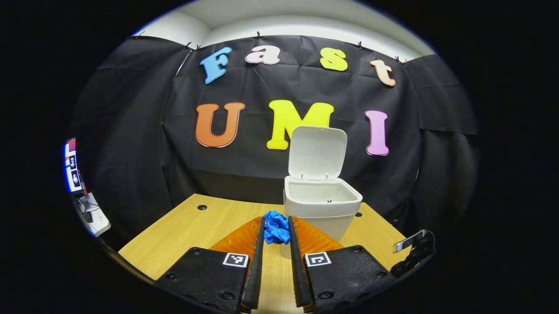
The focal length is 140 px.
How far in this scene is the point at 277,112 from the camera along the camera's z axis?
0.683 metres

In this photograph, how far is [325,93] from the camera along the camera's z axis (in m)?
0.653

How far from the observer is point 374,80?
58.3cm

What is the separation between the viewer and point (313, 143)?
0.404m

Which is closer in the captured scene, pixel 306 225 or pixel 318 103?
pixel 306 225

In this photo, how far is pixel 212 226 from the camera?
1.675 ft

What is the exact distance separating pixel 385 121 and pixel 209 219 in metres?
1.112

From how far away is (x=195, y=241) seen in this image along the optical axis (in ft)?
1.258

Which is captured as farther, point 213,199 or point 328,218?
point 213,199

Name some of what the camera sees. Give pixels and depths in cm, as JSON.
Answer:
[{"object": "crumpled paper", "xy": [276, 227], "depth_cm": 12.4}, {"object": "bin", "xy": [322, 205], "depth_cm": 25.9}, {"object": "lid", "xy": [317, 153], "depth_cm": 41.3}]

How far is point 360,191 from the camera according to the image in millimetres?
713

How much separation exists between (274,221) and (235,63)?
0.896 meters

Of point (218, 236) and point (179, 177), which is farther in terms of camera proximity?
point (179, 177)

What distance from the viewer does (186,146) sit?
685 millimetres

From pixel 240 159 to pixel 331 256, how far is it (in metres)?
0.706

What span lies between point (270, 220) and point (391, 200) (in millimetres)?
1019

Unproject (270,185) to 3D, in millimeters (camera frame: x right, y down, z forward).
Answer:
(-44, 163, 732)

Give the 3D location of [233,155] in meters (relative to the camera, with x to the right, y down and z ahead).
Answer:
(-0.240, -0.020, 0.719)
